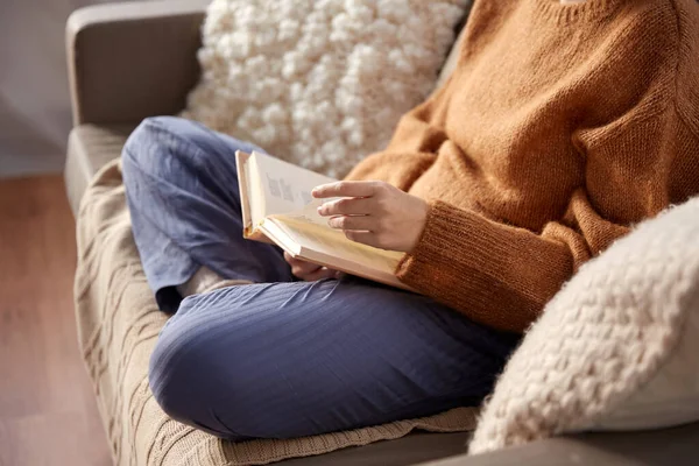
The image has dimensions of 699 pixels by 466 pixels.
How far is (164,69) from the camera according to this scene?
170cm

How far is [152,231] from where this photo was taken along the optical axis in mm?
1301

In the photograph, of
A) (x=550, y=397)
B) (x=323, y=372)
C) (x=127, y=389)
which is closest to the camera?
(x=550, y=397)

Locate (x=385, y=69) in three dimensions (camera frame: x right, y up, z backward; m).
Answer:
(0.06, 0.28, -1.58)

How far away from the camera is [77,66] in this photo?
165cm

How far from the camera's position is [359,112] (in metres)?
1.58

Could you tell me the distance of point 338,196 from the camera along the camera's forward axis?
1.00 m

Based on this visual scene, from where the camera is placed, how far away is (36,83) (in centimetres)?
232

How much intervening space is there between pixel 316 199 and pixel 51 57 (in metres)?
1.44

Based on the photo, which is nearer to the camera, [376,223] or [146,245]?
[376,223]

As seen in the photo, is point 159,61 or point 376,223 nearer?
point 376,223

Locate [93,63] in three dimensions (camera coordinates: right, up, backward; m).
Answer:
(-0.46, 0.30, -1.66)

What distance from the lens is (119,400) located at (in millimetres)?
1229

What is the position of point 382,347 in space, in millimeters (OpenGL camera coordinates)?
(36, -124, -1001)

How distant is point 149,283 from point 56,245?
0.91m

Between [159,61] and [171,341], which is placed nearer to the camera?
[171,341]

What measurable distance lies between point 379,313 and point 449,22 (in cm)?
77

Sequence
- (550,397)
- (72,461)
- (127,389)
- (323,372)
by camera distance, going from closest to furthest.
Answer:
(550,397) < (323,372) < (127,389) < (72,461)

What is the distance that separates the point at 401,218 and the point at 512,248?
130 millimetres

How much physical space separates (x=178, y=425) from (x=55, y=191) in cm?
137

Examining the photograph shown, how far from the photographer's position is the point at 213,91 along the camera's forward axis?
167 cm

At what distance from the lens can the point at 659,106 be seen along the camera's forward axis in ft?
3.28

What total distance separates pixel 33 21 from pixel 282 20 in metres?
0.93
